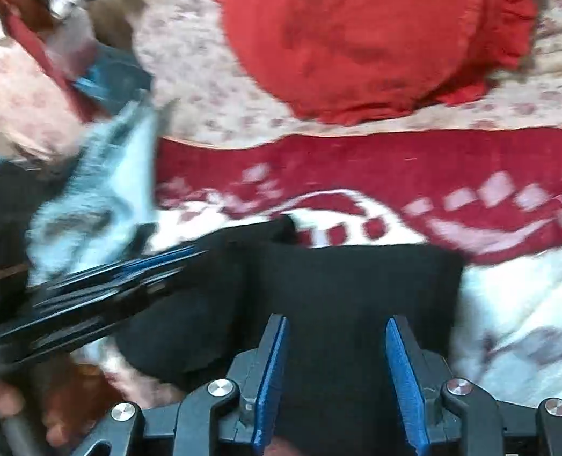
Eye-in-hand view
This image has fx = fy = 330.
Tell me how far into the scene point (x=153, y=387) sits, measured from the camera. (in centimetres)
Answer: approximately 31.6 cm
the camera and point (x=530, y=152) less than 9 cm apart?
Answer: no
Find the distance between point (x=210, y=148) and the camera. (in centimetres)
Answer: approximately 57.5 cm
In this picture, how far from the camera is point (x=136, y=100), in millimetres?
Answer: approximately 685 mm
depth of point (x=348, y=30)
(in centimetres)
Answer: approximately 31.1 cm
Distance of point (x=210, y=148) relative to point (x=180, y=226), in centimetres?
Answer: approximately 17.9 cm
